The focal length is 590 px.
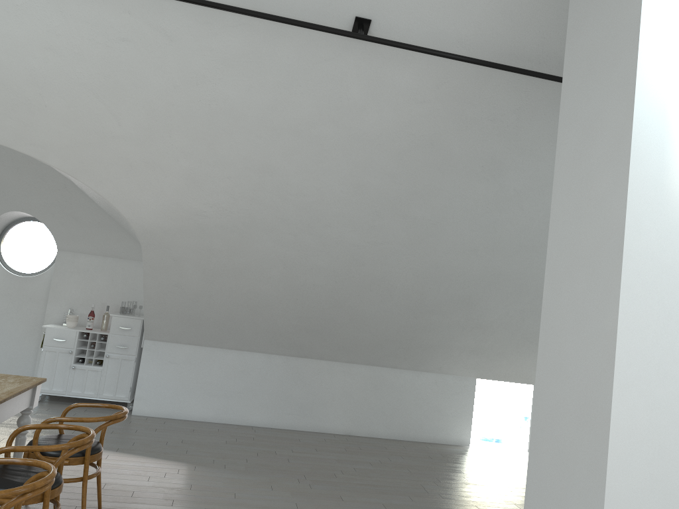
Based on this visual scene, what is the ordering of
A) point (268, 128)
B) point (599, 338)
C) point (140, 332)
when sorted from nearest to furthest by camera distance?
point (599, 338) < point (268, 128) < point (140, 332)

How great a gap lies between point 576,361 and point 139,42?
3.62 m

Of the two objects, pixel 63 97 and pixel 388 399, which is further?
pixel 388 399

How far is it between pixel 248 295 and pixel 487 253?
264cm

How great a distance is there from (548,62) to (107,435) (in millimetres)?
5466

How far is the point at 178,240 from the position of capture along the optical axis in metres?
5.89

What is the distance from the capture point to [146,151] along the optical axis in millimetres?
5047

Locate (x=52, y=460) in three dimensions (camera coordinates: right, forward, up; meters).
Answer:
(-1.81, 3.69, -1.41)

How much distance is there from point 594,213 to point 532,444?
1.37 meters

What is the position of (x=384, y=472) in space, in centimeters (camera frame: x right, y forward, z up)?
(46, 606, -243)

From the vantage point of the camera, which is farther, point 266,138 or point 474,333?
point 474,333

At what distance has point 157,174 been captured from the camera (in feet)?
17.2

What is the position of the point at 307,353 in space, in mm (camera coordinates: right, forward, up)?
(-410, 7491, -1488)

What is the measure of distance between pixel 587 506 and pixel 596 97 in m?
2.14

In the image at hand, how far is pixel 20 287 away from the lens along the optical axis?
307 inches

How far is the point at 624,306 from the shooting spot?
2.83 metres

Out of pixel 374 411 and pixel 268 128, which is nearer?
pixel 268 128

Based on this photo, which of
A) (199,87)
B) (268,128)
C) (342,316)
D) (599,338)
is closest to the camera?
(599,338)

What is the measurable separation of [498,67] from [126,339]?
5533mm

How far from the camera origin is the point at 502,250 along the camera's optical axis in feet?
19.8

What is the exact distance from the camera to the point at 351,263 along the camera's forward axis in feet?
20.3

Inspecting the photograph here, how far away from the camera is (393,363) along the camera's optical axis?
7690 millimetres

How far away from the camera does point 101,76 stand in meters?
4.50
